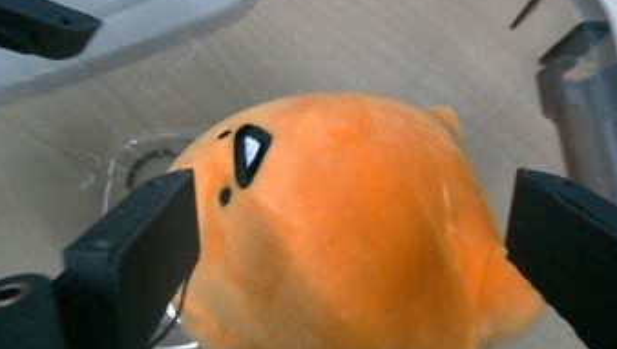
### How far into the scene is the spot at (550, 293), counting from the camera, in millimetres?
Close to 83 millimetres.

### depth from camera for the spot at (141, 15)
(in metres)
Approximately 0.272 metres.

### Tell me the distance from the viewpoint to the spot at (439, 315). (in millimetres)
Somewhere near 118 millimetres.

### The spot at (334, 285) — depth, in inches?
4.4 inches or so.

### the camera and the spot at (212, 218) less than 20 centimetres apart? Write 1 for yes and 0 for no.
1

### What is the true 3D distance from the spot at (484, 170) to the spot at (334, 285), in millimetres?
That's roughly 169 millimetres.

